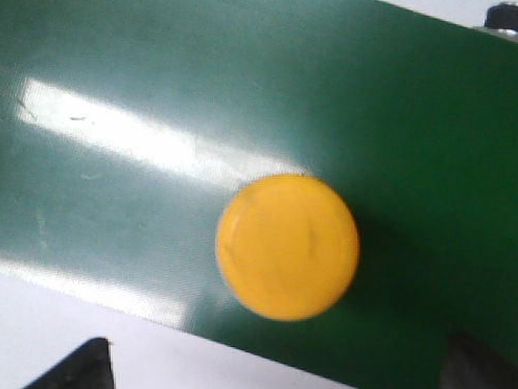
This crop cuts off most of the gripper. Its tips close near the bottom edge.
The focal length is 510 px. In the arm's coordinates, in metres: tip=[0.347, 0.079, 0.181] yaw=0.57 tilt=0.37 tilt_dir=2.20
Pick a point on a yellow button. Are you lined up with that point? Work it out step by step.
Yellow button: pixel (286, 235)
Where the gripper would land: (293, 314)
Gap right in the picture ≈ -0.001 m
Gap up in the picture ≈ 0.032 m
Picture right, in the arm's axes = (cos(yaw), sin(yaw)) = (cos(0.57), sin(0.57)) = (0.842, 0.540)
Picture up, in the arm's axes = (-sin(yaw), cos(yaw)) = (-0.540, 0.842)
Move = gap right × picture right + gap up × picture up = -0.001 × (0.842, 0.540) + 0.032 × (-0.540, 0.842) = (-0.018, 0.026) m
Goal = tip + move = (0.347, 0.079) + (-0.018, 0.026) = (0.329, 0.105) m
Length of the move = √((-0.018)² + 0.026²) = 0.032 m
Lined up (within 0.02 m)? 0.032 ≥ 0.02, so no
